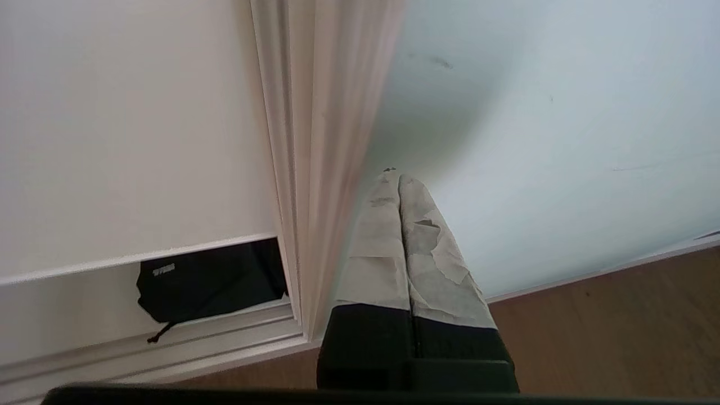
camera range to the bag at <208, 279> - 30.6 inches
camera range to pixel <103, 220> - 16.0 inches
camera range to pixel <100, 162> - 17.0 inches
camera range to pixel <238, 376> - 32.9 inches
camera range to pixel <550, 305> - 39.9 inches
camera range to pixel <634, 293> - 41.7 inches
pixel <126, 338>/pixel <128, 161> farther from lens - pixel <126, 338>
